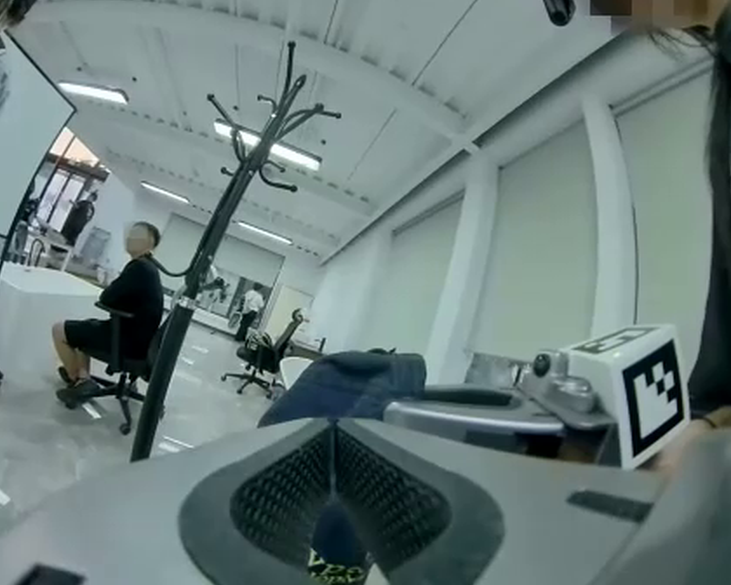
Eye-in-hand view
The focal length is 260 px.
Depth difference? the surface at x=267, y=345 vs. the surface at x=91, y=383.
Around 1.94 m deeper.
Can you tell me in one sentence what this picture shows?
It shows a tilted, wide-angle view of a bright white office-like room, with a gripper in the foreground, a coat stand, and a person in dark clothes sitting on an office chair.
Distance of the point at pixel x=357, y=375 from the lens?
Around 0.19 m.
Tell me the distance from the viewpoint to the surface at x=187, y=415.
The surface at x=187, y=415 sits about 1.74 m away.
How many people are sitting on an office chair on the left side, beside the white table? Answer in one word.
One
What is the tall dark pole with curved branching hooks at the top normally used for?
It is normally used for hanging up coats, hats and bags.
